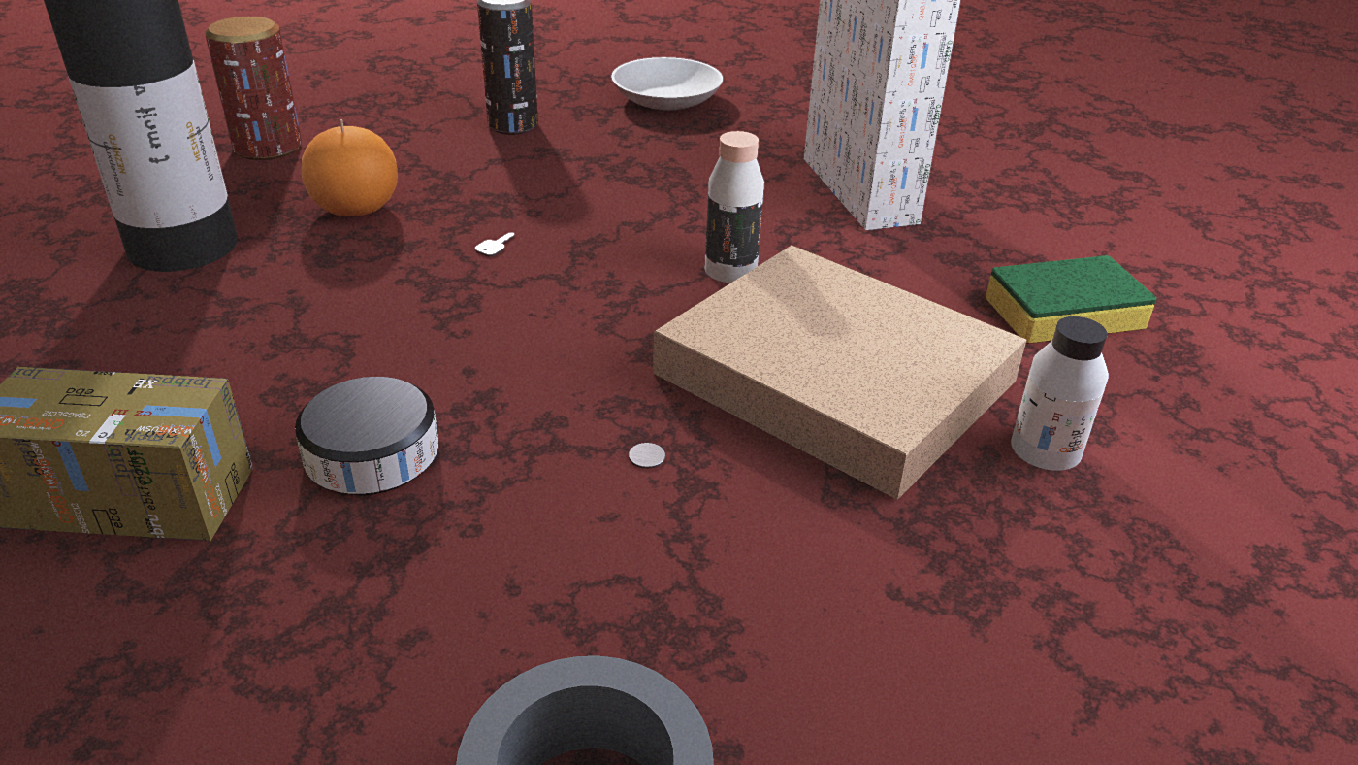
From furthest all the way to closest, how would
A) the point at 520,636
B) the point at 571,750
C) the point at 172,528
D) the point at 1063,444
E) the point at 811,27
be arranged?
1. the point at 811,27
2. the point at 1063,444
3. the point at 172,528
4. the point at 520,636
5. the point at 571,750

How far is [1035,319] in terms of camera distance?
79.4cm

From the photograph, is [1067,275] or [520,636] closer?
[520,636]

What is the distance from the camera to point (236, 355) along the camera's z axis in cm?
76.8

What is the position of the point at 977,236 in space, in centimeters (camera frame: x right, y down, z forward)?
(26.8, -13.1, 94.6)

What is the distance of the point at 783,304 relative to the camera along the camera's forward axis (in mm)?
773

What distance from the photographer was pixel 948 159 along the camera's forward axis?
1078 mm

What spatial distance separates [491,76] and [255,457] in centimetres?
53.2

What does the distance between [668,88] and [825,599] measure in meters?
0.771

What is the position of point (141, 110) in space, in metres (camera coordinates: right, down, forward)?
(-0.400, -0.202, 0.783)

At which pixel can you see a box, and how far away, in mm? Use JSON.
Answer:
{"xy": [840, 365], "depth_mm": 712}

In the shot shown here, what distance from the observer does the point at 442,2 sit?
145.7 cm

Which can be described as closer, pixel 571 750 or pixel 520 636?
pixel 571 750

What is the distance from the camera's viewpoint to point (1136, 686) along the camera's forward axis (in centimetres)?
55.0

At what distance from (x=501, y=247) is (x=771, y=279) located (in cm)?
24.7

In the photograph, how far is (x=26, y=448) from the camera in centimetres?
58.1

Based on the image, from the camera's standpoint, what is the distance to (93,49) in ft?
2.469

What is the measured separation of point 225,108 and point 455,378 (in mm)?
456
